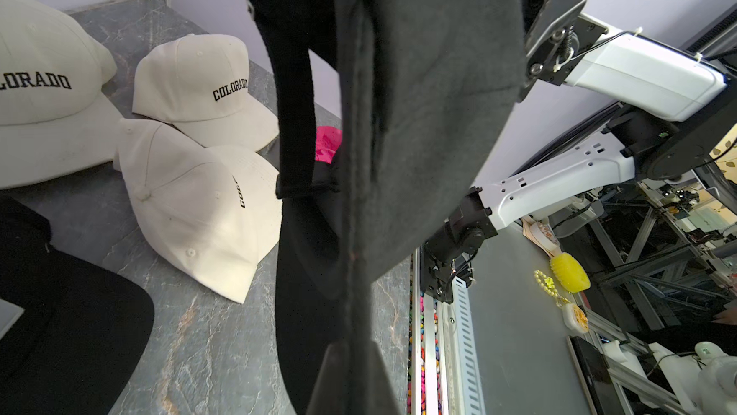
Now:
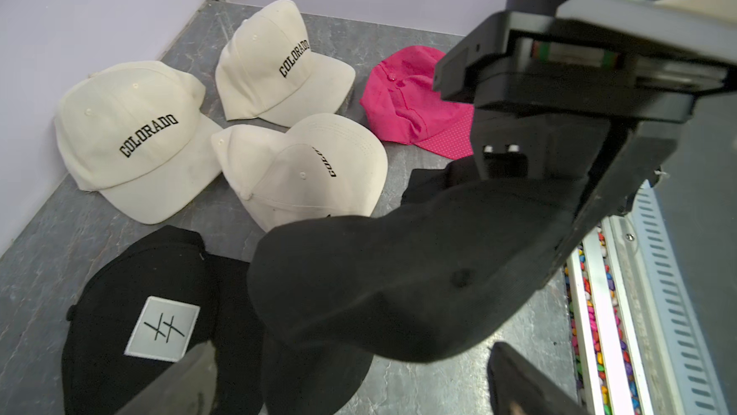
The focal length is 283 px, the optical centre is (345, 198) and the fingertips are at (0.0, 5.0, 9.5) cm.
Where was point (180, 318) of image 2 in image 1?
out of view
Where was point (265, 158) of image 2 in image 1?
[178, 165]
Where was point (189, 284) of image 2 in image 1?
[18, 277]
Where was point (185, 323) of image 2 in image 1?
out of view
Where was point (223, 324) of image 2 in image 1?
[50, 340]
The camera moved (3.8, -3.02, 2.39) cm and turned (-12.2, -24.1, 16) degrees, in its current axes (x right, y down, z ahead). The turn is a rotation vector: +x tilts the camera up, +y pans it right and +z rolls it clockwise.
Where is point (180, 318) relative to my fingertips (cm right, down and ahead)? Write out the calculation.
In image 1: out of view, so can't triangulate
Depth ≈ 28.5 cm
Right of the camera ≈ -16.7 cm
Down from the camera ≈ 11.3 cm
From the fingertips = (right, down, depth) − fingertips = (-16.7, 11.3, 28.5) − (0.0, 5.0, 9.5) = (-16.7, 6.3, 19.0) cm
Between the fingers? no
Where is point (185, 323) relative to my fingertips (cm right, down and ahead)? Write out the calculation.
In image 1: out of view, so can't triangulate
Depth ≈ 28.6 cm
Right of the camera ≈ -16.3 cm
Down from the camera ≈ 11.8 cm
From the fingertips = (right, down, depth) − fingertips = (-16.3, 11.8, 28.6) − (0.0, 5.0, 9.5) = (-16.3, 6.8, 19.1) cm
Between the fingers? no
